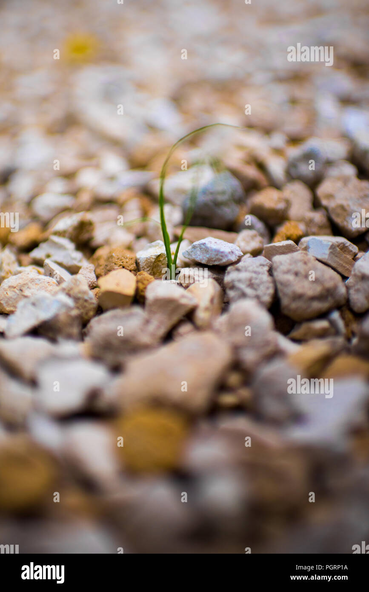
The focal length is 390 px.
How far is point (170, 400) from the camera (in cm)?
11.8
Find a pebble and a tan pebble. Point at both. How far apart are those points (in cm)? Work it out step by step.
Pebble: at (177, 373), depth ~ 12.2 cm
Tan pebble: at (151, 439), depth ~ 11.1 cm
Gap across the image ~ 1.8 cm
Depth gap = 12.2 - 11.1 = 1.1 cm
Distance = sqrt(gap across the image**2 + depth gap**2) = sqrt(1.8**2 + 1.1**2) = 2.1 cm
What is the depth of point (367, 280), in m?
0.145
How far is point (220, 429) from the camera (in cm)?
11.7
